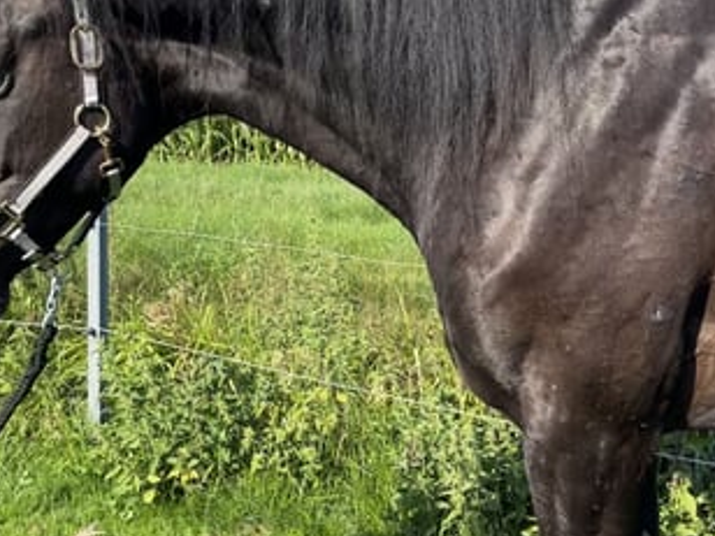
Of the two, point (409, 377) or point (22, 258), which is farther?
point (409, 377)

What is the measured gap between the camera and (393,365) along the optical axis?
15.2 ft

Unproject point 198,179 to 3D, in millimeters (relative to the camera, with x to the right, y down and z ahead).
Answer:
(-1340, -740, 9495)

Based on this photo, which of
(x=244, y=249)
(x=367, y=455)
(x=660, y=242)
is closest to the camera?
(x=660, y=242)

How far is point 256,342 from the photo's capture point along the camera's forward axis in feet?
15.9

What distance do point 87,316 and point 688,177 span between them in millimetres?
3570

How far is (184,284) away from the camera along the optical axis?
5374 mm

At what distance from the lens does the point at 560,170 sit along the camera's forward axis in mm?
2185

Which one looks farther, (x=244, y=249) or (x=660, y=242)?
(x=244, y=249)

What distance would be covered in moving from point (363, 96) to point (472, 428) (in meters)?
2.00

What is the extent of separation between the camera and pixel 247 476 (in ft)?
14.6

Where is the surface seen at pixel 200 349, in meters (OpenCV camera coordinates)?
(-0.67, 0.35, 4.85)

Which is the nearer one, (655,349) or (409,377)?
(655,349)

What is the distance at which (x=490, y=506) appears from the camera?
3.95 m

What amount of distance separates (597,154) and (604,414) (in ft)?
1.63

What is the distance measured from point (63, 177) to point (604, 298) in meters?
1.11

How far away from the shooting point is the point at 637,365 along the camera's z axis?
7.16ft

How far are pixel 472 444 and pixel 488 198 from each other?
6.34 feet

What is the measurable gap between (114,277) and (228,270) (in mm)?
625

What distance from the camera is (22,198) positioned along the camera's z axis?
90.7 inches

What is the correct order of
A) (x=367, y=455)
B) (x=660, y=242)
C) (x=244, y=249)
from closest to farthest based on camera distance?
(x=660, y=242) → (x=367, y=455) → (x=244, y=249)

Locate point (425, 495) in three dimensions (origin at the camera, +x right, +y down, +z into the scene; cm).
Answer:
(24, 81, 411)

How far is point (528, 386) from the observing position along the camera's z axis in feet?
7.46
